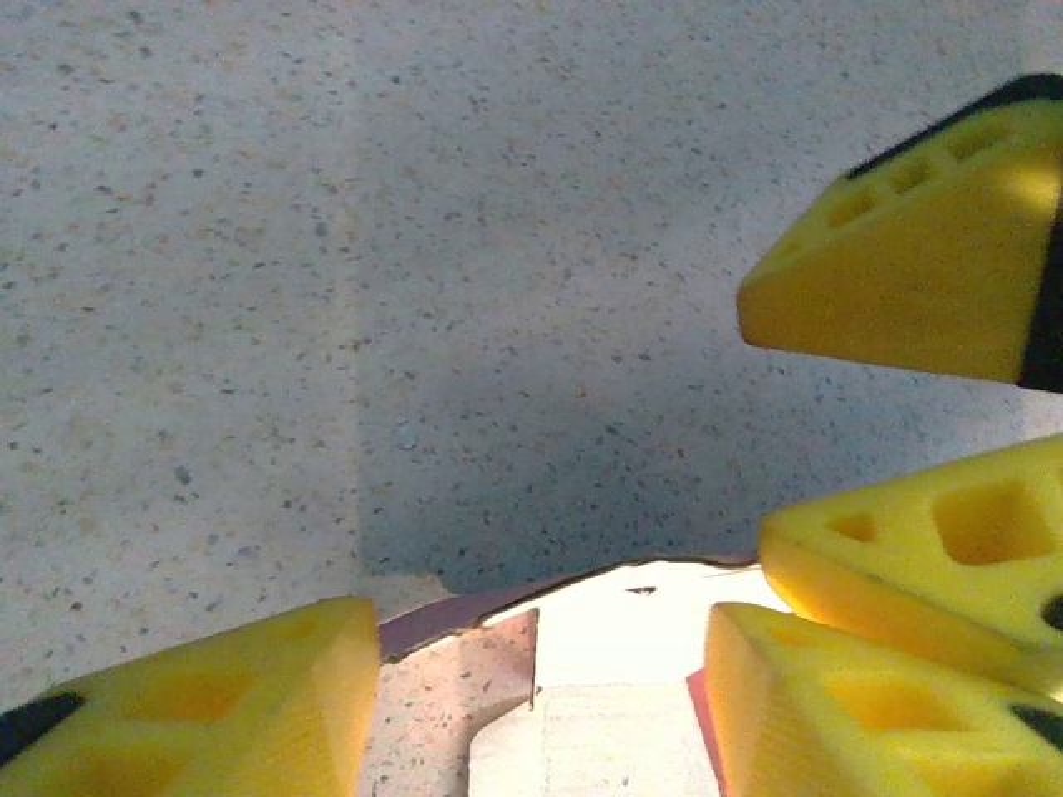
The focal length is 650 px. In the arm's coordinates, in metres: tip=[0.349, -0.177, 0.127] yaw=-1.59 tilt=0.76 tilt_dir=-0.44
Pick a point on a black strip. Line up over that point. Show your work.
Black strip: pixel (1032, 87)
Where the gripper would land: (405, 580)
Error right in the picture ≈ 0.088 m
Error up in the picture ≈ 0.098 m
Picture right, in the arm's axes = (cos(yaw), sin(yaw)) = (cos(-1.59), sin(-1.59)) = (-0.019, -1.000)
Picture up, in the arm's axes = (-sin(yaw), cos(yaw)) = (1.000, -0.019)
Move = error right * picture right + error up * picture up = 0.088 * (-0.019, -1.000) + 0.098 * (1.000, -0.019) = (0.096, -0.090) m
New position = tip + move = (0.349, -0.177) + (0.096, -0.090) = (0.445, -0.267) m
Length of the move = sqrt(0.096^2 + (-0.090)^2) = 0.132 m
Lined up before moving (within 0.02 m)? 0.132 >= 0.02, so no
